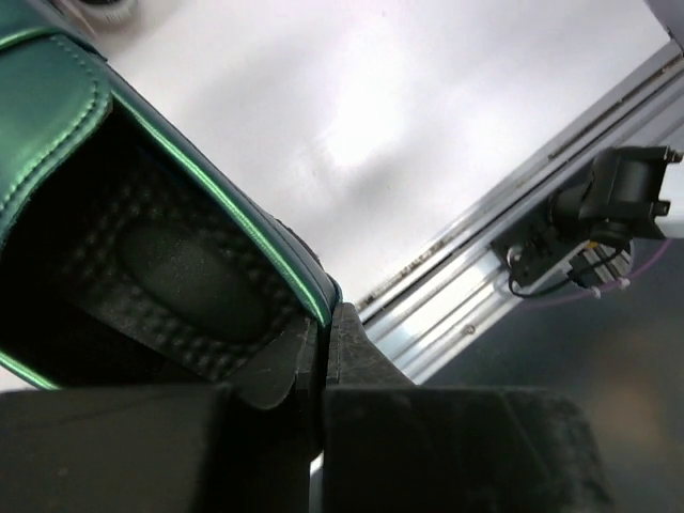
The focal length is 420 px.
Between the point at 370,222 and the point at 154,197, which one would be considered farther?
the point at 370,222

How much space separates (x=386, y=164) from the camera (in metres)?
0.481

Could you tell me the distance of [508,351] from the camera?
0.496 meters

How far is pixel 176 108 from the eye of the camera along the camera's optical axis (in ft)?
1.486

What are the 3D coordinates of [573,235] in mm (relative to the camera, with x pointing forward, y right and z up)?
(471, 259, 30)

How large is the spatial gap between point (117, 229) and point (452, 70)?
44.6 cm

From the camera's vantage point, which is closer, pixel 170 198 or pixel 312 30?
pixel 170 198

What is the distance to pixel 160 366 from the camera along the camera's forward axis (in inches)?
6.84

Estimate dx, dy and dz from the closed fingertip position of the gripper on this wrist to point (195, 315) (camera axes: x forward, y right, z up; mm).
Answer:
(24, -56, -6)

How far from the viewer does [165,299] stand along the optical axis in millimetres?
173

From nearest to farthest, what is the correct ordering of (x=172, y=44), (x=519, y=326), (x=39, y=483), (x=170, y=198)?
(x=39, y=483), (x=170, y=198), (x=172, y=44), (x=519, y=326)

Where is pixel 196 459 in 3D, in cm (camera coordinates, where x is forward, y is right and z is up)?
(3.1, -1.1, -1.5)

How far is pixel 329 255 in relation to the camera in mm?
471

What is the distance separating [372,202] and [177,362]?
1.111ft

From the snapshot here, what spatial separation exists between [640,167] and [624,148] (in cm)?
2.6

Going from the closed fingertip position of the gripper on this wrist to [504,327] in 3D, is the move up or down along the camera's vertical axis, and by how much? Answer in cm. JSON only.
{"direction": "down", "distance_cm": 6.1}

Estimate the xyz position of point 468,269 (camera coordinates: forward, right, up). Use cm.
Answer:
(49.0, 14.5, -0.9)

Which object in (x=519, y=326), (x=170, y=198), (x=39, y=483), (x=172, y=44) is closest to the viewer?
(x=39, y=483)

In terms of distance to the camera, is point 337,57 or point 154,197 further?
point 337,57

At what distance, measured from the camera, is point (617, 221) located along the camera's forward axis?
371 millimetres

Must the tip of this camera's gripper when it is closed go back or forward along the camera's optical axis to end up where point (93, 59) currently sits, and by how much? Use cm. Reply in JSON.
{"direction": "back", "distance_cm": 4.0}

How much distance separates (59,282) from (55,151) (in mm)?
82

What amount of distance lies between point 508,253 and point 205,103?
382 millimetres

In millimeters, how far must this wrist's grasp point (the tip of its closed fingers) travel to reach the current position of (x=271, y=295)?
30

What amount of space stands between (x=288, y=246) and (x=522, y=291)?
442 mm

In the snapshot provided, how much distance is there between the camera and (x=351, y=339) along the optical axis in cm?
10.3

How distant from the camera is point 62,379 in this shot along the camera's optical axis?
150 millimetres
